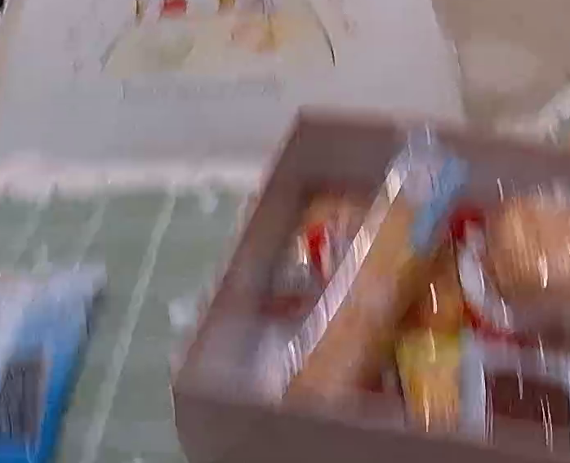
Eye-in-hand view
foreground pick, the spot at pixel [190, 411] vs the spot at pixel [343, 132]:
the spot at pixel [190, 411]
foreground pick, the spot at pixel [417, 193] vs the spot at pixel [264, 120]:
the spot at pixel [417, 193]
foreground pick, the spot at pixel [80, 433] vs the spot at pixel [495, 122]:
the spot at pixel [80, 433]
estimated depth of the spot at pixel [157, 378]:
28 centimetres
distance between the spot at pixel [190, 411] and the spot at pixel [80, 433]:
8 centimetres
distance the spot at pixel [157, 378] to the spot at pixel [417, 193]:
15 centimetres
